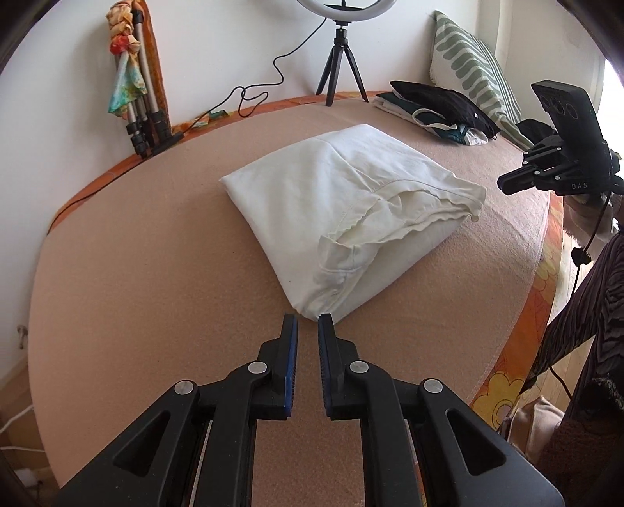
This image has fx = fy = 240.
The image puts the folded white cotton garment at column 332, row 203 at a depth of 186 millimetres.
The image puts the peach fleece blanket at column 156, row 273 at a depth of 193 millimetres.
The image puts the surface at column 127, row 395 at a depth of 124 millimetres.
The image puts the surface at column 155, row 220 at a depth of 239 millimetres.
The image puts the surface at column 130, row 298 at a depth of 177 millimetres.
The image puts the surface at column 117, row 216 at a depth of 253 millimetres.
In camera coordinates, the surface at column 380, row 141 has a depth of 260 millimetres.
